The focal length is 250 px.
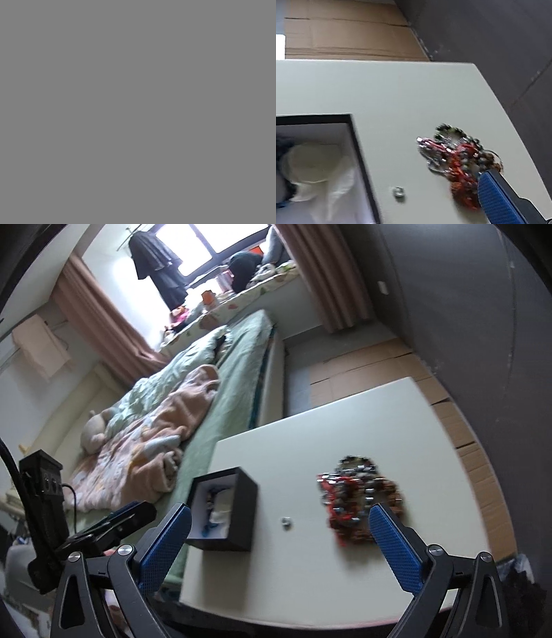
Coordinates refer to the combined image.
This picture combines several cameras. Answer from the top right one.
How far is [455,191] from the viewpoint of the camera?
29.5 centimetres

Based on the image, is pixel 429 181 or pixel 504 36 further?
pixel 504 36

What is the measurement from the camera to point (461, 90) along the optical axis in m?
0.44

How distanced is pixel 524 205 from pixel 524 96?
0.79 meters

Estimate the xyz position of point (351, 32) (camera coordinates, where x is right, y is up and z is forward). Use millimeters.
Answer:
(-294, 383, 1154)

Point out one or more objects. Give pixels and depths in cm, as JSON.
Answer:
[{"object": "white table", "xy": [372, 92], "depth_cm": 35.8}]

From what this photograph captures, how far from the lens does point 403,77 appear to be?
0.40 meters

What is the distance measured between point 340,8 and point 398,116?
112.2 centimetres

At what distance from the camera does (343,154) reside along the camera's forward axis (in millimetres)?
253

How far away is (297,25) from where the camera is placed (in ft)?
3.43

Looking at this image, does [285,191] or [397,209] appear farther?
[397,209]

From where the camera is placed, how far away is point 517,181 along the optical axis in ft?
1.18

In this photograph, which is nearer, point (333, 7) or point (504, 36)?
point (504, 36)

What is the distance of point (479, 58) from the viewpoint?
0.96m

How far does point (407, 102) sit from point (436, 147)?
84 mm

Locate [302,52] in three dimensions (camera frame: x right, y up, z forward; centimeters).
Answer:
(-45.3, 24.4, 95.1)

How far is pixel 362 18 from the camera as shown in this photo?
4.154 feet

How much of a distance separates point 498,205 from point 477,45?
3.089ft
